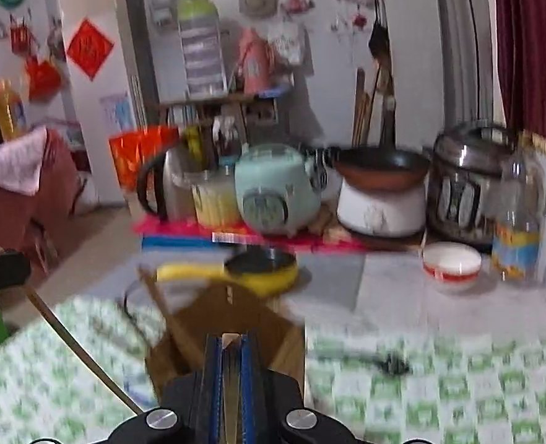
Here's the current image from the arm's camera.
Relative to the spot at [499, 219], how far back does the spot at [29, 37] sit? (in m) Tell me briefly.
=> Just about 1.64 metres.
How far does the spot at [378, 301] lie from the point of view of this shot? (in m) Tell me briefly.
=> I'd say 0.67 metres.
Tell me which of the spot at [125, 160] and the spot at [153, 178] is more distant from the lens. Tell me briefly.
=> Farther: the spot at [125, 160]
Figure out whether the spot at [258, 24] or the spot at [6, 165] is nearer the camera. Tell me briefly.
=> The spot at [6, 165] is closest.
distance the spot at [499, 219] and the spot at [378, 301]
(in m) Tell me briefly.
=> That's roughly 0.30 metres.
